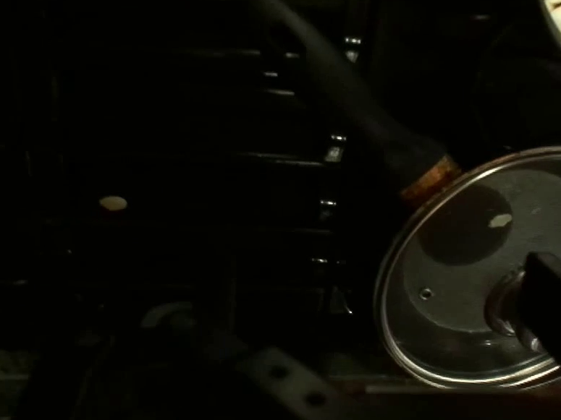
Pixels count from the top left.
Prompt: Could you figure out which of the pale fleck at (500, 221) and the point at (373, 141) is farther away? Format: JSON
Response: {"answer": "pale fleck at (500, 221)"}

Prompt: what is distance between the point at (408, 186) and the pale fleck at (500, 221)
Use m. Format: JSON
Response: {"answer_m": 0.10}

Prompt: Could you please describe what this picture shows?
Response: A dimly lit, dark stovetop-like surface is seen from above, with a long-handled pan under a clear lid at the right, a pale fleck at the left, and part of a dark gripper-like piece with holes at the bottom.

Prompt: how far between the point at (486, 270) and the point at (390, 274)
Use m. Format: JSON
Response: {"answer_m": 0.10}

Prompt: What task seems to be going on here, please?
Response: Possibly cooking or handling a covered pan.

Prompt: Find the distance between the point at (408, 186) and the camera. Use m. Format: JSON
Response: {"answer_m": 0.32}

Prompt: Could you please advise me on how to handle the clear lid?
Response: Lift it gently by the dark knob on top, as the clear part may be glass and could be hot.

